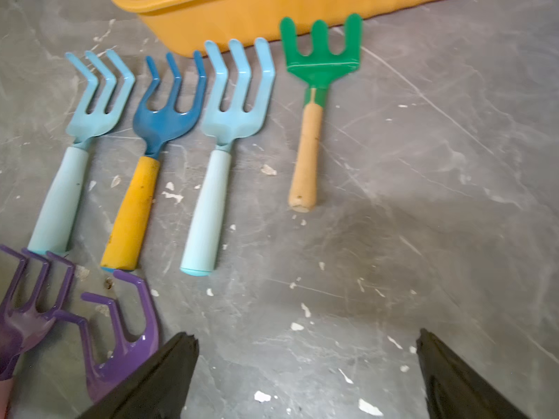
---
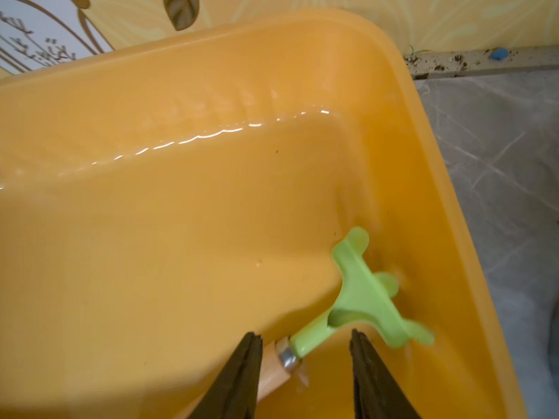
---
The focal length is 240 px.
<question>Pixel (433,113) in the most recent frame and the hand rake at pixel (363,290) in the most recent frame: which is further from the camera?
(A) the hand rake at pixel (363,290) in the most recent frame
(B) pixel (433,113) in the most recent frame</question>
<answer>(B)</answer>
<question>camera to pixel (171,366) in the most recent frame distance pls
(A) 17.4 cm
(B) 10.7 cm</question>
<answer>(A)</answer>
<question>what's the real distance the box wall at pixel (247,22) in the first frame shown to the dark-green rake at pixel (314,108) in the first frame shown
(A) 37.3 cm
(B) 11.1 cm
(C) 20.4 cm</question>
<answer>(B)</answer>
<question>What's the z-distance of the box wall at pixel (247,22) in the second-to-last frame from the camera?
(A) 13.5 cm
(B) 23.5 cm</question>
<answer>(B)</answer>
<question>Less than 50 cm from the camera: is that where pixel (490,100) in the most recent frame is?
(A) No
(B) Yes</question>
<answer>(B)</answer>
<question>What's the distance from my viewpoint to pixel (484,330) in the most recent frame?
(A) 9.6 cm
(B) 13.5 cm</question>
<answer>(A)</answer>
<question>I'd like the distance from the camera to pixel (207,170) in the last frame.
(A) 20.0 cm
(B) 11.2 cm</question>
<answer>(A)</answer>
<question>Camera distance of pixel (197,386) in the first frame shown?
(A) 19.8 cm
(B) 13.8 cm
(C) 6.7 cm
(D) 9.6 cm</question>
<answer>(A)</answer>
